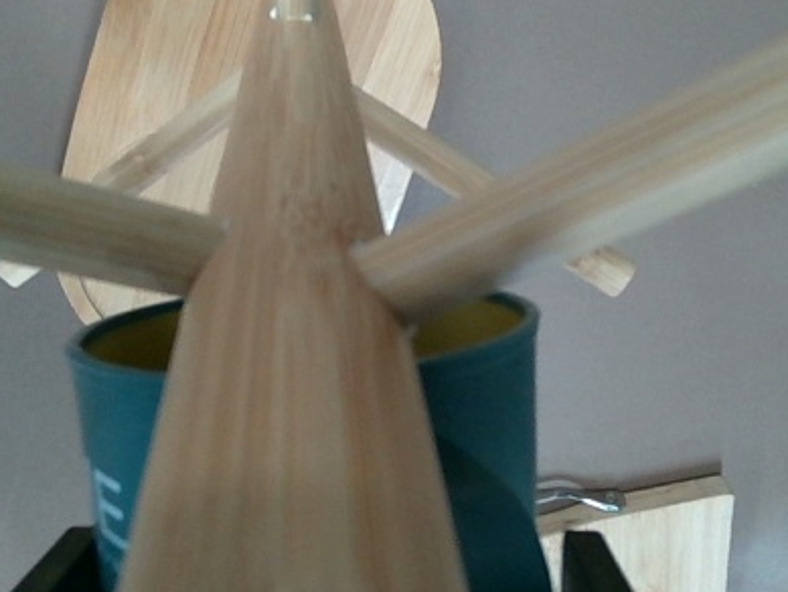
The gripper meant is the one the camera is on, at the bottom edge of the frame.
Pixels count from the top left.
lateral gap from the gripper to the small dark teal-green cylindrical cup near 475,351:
0.022 metres right
